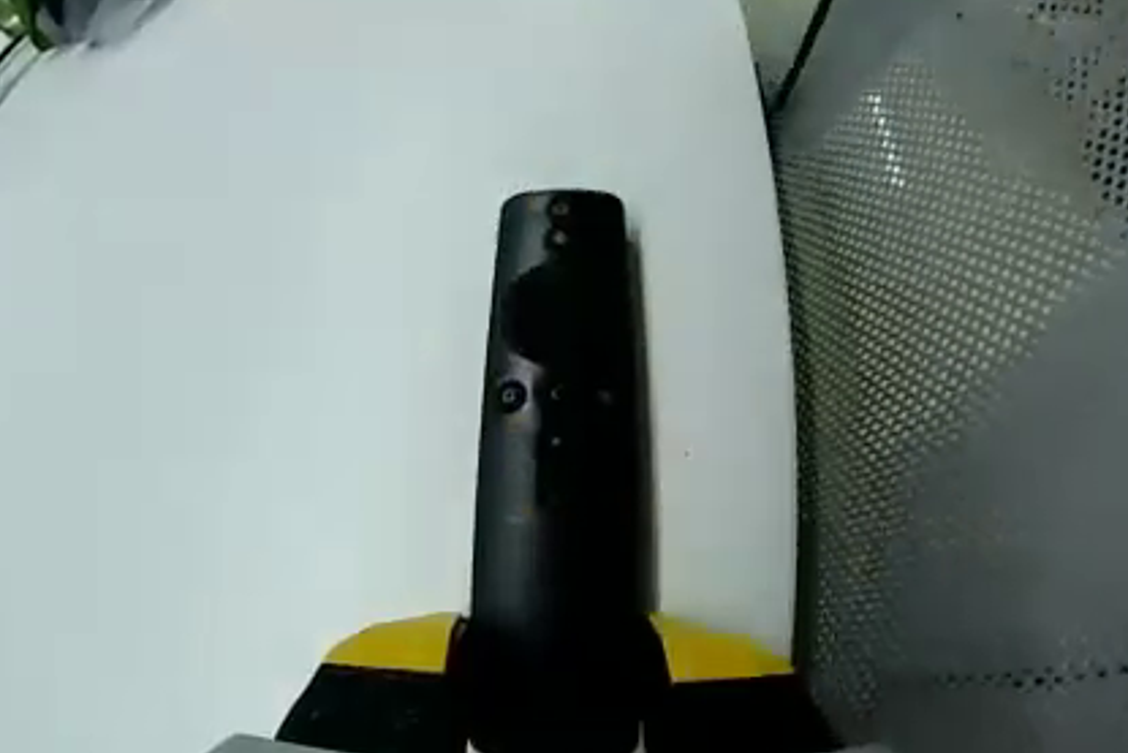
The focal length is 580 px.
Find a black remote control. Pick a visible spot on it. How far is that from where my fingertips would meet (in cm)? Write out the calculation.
Where the fingertips would meet: pixel (551, 553), depth: about 12.4 cm
Black remote control: pixel (553, 640), depth: about 10.2 cm
Ahead = object depth - fingertip depth = 10.2 - 12.4 = -2.2 cm
Right of the fingertips: about 0.1 cm
Down from the fingertips: about 1.0 cm
Total distance = sqrt(ahead^2 + right^2 + down^2) = sqrt((-2.2)^2 + 0.1^2 + 1.0^2) = 2.4 cm
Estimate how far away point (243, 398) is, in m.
0.156
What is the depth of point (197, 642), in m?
0.120
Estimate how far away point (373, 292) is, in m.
0.172
